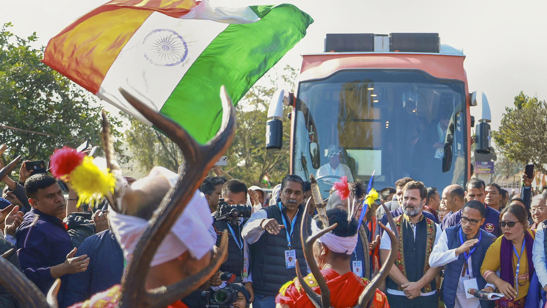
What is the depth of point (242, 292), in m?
3.617
